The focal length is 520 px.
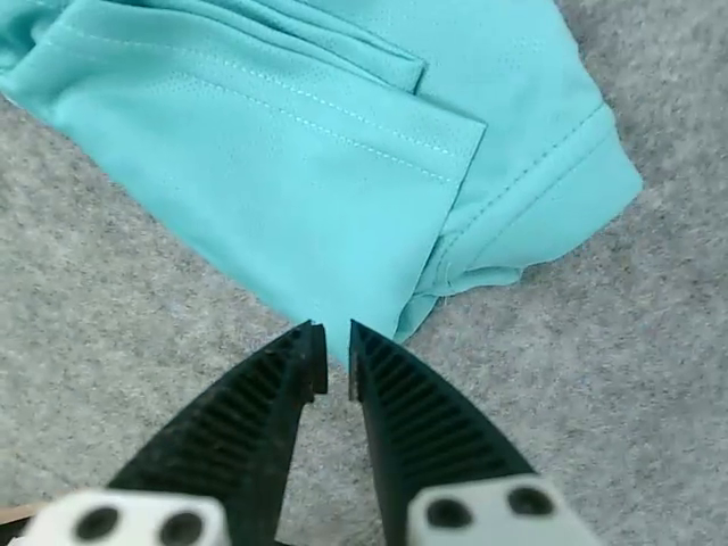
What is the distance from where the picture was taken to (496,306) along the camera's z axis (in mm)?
207

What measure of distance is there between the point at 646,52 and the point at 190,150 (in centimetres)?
14.2

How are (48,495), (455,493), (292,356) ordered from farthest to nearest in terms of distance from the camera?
(48,495), (292,356), (455,493)

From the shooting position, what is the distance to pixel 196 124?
0.161 m

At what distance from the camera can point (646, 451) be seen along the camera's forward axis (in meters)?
0.235

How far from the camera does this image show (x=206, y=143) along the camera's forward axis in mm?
163

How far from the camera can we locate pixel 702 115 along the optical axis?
16.2 centimetres

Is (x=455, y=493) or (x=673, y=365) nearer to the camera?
(x=455, y=493)

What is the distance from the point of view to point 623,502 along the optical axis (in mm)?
249

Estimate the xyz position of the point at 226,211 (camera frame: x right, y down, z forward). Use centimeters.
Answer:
(-4.2, -1.8, 16.7)

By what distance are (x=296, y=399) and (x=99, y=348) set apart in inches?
5.57

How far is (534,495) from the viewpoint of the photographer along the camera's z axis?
79 millimetres

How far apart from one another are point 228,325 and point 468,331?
99mm

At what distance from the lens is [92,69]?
0.491 feet

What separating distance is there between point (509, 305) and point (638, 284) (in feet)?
0.156

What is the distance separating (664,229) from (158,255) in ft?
0.610

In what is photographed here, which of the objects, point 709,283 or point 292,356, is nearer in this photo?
point 292,356

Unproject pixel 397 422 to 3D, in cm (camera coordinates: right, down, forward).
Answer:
(0.8, 3.0, 9.7)

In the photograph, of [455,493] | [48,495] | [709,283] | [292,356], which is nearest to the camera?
[455,493]

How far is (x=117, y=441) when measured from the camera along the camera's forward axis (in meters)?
0.238

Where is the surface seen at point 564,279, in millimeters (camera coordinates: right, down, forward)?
(80, 5, 200)

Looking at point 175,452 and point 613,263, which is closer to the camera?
point 175,452

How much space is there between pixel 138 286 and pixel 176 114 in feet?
0.254
